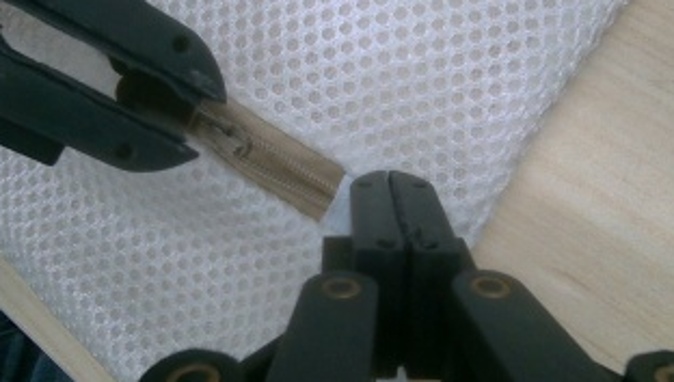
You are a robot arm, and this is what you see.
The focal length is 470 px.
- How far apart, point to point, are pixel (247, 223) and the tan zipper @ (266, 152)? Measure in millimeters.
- About 18 millimeters.
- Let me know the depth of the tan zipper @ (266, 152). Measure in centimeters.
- About 11.2 centimeters.
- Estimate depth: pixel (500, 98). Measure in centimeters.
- About 10.6 centimeters.
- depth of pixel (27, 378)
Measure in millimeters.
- About 216 millimeters.
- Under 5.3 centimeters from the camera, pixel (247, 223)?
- Nope.
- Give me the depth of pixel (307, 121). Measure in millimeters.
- About 114 millimeters.
